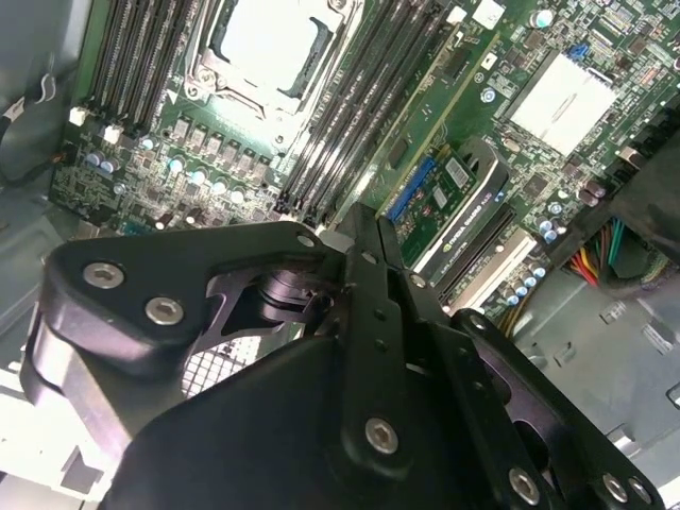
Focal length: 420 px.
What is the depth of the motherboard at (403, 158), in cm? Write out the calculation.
True size ≈ 35.0 cm
Edge pixels: (63, 158), (630, 158)
Size in pixels = 630 − 63 = 567 px
Distance = focal length × true size / size in pixels = 420 × 35.0 / 567 = 25.9 cm
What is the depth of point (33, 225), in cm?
22.5
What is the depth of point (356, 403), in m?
0.07
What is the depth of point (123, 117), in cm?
24.6
